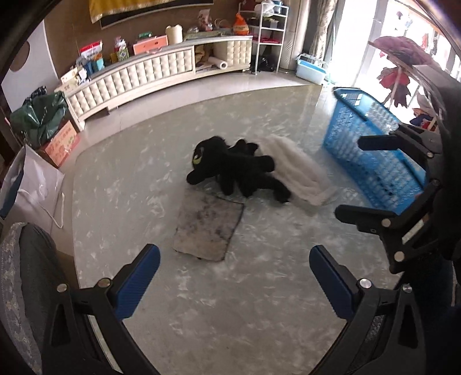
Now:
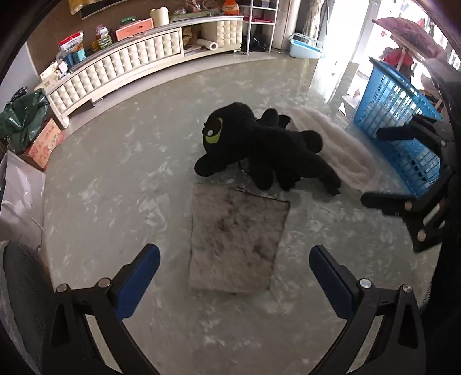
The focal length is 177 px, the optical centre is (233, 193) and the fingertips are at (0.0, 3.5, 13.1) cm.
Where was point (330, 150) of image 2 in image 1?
[286, 169]
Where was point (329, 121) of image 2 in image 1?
[291, 147]
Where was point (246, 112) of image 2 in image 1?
[220, 144]
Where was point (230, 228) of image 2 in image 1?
[203, 218]
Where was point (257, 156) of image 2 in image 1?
[224, 173]
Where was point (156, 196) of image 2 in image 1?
[160, 195]
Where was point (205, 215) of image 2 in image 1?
[188, 208]
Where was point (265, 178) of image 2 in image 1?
[228, 188]
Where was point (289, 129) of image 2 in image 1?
[256, 153]
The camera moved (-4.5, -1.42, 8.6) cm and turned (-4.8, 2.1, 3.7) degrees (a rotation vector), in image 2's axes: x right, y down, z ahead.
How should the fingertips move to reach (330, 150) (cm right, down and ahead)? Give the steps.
In image 1: (286, 169)
Lens distortion: too large to triangulate
Estimated depth ≈ 18.3 cm
Right of the camera ≈ 11.5 cm
Down from the camera ≈ -5.1 cm
From the fingertips = (right, down, depth) - fingertips = (11.5, -5.1, 18.3) - (0.0, 3.5, 13.1) = (11.5, -8.6, 5.2) cm
If I closed now, would that point be between the fingertips? no
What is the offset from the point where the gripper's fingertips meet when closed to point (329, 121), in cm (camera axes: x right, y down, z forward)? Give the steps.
In image 1: (291, 147)
Lens distortion: too large to triangulate
Estimated depth ≈ 19.6 cm
Right of the camera ≈ 12.7 cm
Down from the camera ≈ -9.5 cm
From the fingertips = (right, down, depth) - fingertips = (12.7, -9.5, 19.6) - (0.0, 3.5, 13.1) = (12.7, -13.0, 6.5) cm
If I closed now, would that point be between the fingertips? no
